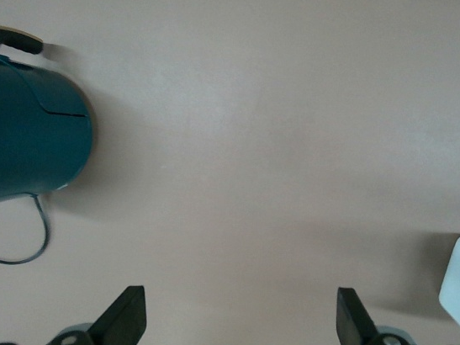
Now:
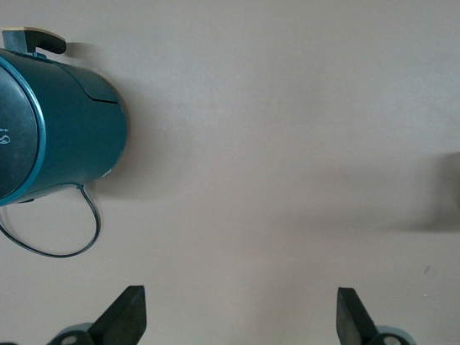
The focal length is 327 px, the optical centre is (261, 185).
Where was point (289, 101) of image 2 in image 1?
[269, 145]
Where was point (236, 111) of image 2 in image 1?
[211, 145]
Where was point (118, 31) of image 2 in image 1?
[101, 40]
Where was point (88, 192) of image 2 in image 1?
[43, 201]
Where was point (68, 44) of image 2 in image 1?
[47, 45]
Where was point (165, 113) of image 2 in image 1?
[135, 133]
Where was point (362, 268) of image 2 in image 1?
[319, 337]
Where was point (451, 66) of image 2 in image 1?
[453, 138]
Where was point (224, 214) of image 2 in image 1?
[180, 252]
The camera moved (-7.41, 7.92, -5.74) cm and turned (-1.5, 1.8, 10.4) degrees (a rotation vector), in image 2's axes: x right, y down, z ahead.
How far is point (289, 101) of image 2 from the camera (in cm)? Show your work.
Same point in image 1: (269, 145)
Lens distortion: small
With the camera's turn undone = (269, 145) rotated by (1.5, -1.8, -10.4) degrees = (251, 136)
Shift in x = 251 − 289 = -38 px
Pixels from centre = 251 − 261 = -10 px
Depth = (focal length × move right − pixels from centre × move ahead) / shift = (327 × (-7.41) − (-10) × (-5.74)) / (-38) = (-2423.07 − 57.4) / (-38) = -2480.47 / (-38) = 65.3 cm
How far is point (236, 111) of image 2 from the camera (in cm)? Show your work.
Same point in image 1: (211, 145)
Lens distortion: small
With the camera's turn undone = (211, 145) rotated by (1.5, -1.8, -10.4) degrees = (193, 147)
Shift in x = 193 − 236 = -43 px
Pixels from centre = 193 − 261 = -68 px
Depth = (focal length × move right − pixels from centre × move ahead) / shift = (327 × (-7.41) − (-68) × (-5.74)) / (-43) = (-2423.07 − 390.32) / (-43) = -2813.39 / (-43) = 65.4 cm
